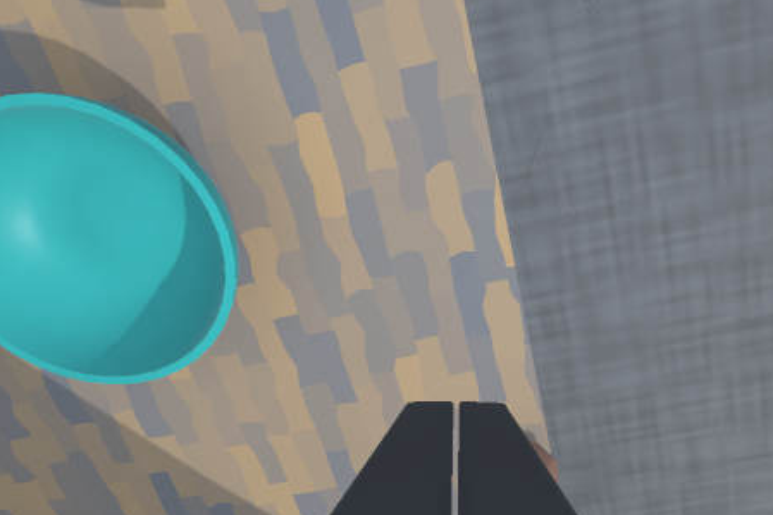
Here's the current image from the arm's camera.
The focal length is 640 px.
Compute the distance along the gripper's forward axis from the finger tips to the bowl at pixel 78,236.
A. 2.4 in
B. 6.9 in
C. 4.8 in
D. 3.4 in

C. 4.8 in

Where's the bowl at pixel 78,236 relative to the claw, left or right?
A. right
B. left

B. left

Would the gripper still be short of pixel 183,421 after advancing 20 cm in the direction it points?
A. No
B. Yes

A. No

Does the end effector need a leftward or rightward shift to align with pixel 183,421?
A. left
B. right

A. left

